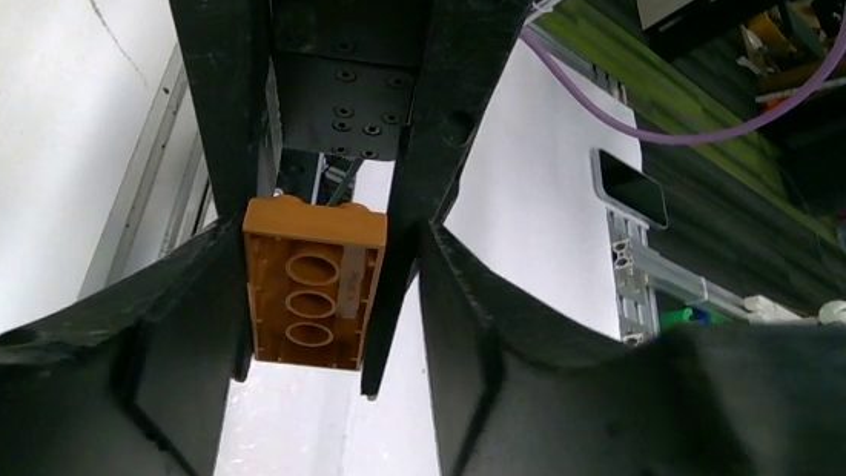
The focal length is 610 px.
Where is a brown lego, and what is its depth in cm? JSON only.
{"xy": [312, 255], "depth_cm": 13.8}
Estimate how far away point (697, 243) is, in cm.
280.4
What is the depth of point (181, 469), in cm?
9.7
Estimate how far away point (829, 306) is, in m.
0.805
